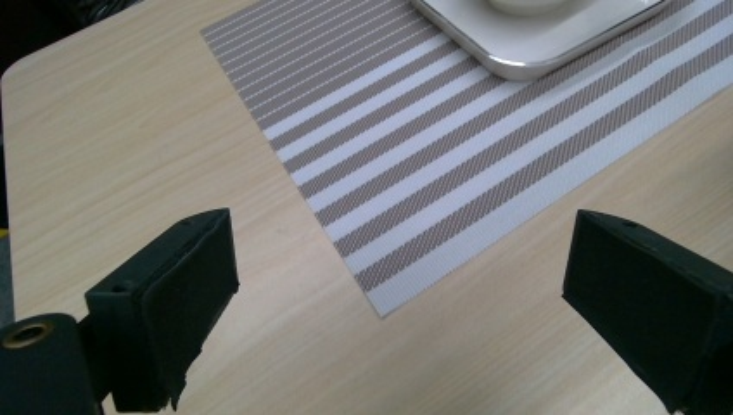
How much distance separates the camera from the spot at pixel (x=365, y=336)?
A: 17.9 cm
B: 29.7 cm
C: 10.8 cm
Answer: A
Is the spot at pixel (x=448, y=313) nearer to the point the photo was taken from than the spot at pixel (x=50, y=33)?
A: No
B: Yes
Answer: B
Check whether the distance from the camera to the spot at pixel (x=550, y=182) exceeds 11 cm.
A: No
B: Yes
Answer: B
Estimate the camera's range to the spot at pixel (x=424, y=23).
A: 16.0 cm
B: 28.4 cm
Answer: B
